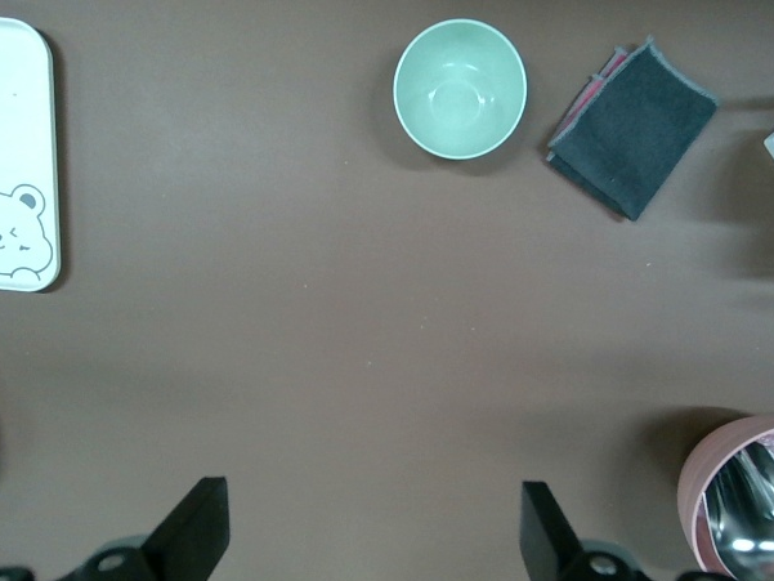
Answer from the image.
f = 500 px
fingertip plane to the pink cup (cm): 29.4
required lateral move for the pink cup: right
